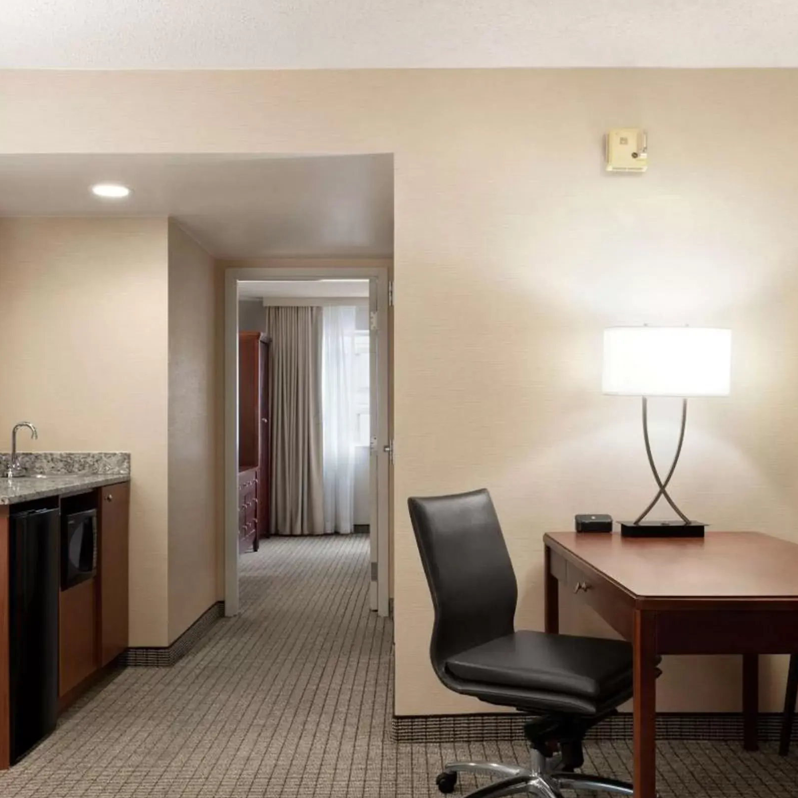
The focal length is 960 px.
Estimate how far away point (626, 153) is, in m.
3.307
